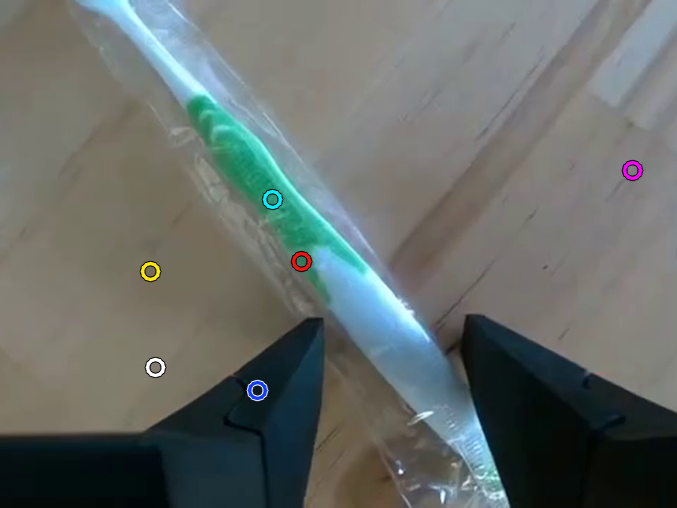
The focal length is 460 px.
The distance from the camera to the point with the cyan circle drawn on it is 9 centimetres.
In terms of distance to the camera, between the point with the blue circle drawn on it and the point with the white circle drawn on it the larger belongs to the point with the white circle drawn on it.
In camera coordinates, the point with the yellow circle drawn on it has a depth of 11 centimetres.
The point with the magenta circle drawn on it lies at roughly 11 centimetres from the camera.
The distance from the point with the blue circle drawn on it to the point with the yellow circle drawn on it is 6 centimetres.
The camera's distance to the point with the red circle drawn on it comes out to 10 centimetres.
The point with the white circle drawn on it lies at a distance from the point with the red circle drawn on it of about 5 centimetres.
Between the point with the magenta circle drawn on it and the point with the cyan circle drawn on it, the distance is 8 centimetres.
